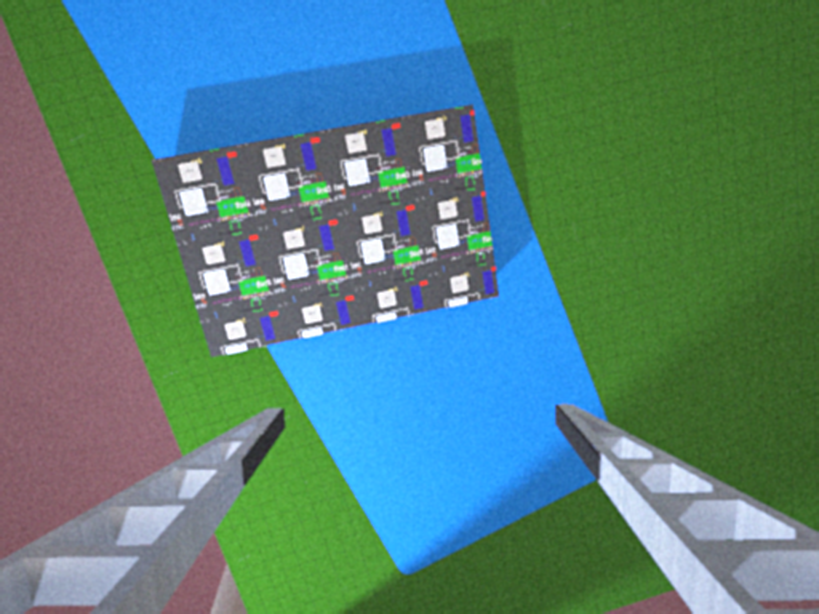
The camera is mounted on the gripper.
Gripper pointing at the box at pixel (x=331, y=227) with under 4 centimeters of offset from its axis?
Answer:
No
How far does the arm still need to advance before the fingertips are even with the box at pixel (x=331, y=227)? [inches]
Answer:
Approximately 7.5 inches
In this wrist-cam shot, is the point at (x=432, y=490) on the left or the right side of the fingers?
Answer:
Right
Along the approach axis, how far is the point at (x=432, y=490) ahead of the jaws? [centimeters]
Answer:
Approximately 26.4 centimeters
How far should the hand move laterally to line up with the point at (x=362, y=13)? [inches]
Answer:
Left: 1.6 inches
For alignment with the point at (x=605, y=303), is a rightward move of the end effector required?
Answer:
Yes
